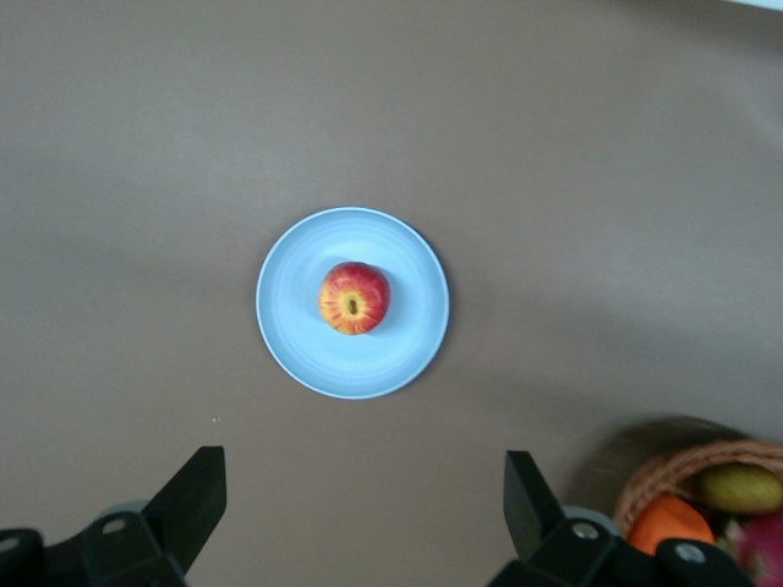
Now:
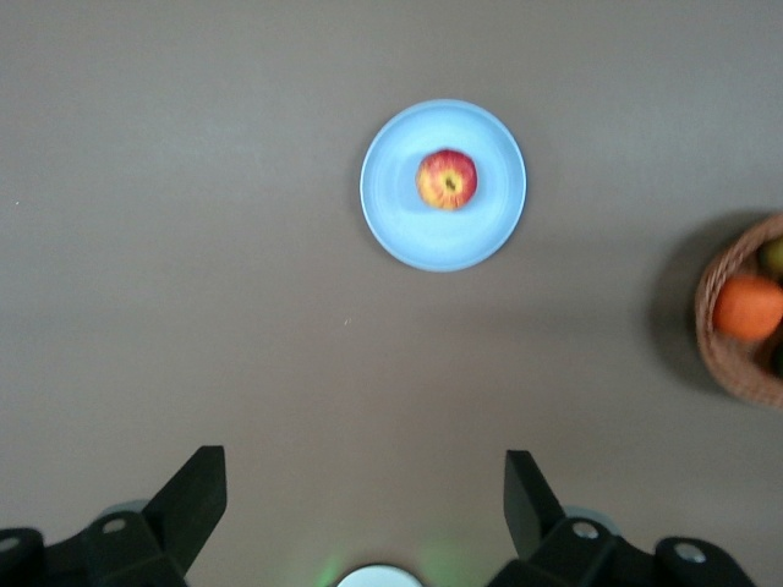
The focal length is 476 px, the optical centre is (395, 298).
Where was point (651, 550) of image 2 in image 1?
on the gripper
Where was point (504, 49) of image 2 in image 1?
[458, 170]
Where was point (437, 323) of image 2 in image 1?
[316, 450]
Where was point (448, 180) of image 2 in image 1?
[351, 300]
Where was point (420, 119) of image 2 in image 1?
[345, 221]
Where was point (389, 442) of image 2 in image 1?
[231, 571]
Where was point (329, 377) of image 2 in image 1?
hidden
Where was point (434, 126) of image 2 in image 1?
[360, 233]
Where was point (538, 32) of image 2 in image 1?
[500, 161]
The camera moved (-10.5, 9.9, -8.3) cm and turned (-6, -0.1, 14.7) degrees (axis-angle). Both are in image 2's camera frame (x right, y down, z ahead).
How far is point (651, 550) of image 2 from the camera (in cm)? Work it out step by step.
In image 1: it moves with the camera, so can't triangulate
Depth ≈ 68.5 cm
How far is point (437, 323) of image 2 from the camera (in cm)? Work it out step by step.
In image 1: (316, 450)
Lens distortion: small
With the camera's turn undone = (316, 450) rotated by (6, 0.1, -14.7) degrees = (353, 411)
Shift in y = 411 - 323 = 88 px
Pixels from centre = 411 - 298 = 113 px
Depth = (focal length · move down - pixels from centre · move ahead) / shift = (476 · 9.9 - 113 · (-8.3)) / 88 = (4712.4 - (-937.9)) / 88 = 5650.3 / 88 = 64.2 cm
